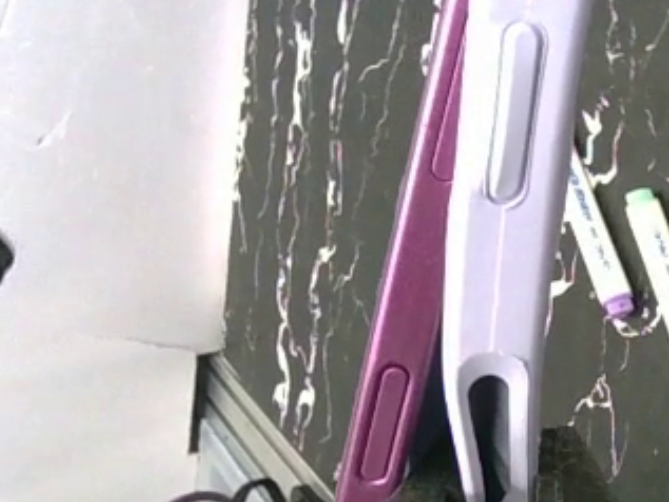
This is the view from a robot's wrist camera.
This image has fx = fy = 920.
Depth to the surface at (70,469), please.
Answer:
About 774 millimeters.
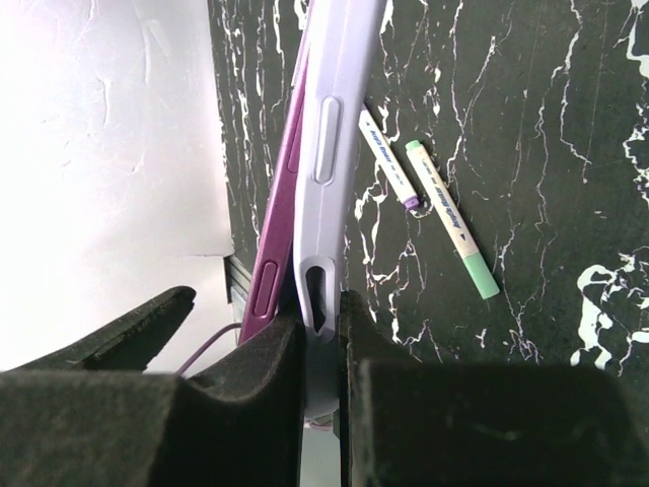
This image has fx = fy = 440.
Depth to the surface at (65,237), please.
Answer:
About 628 millimeters.
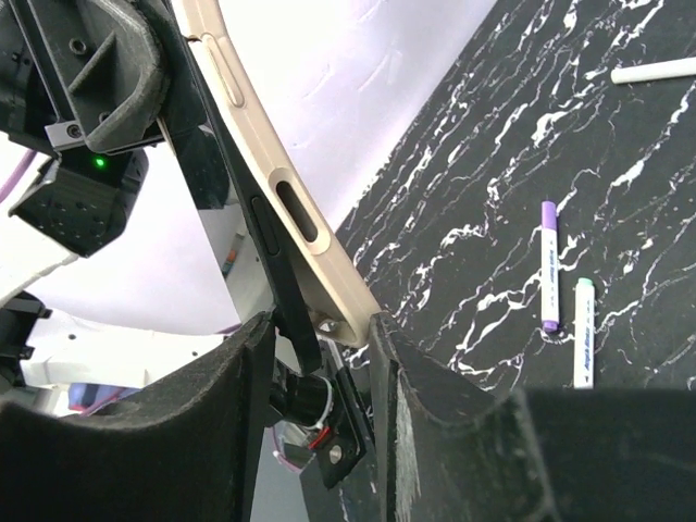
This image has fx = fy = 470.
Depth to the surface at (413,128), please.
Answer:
About 705 millimeters.
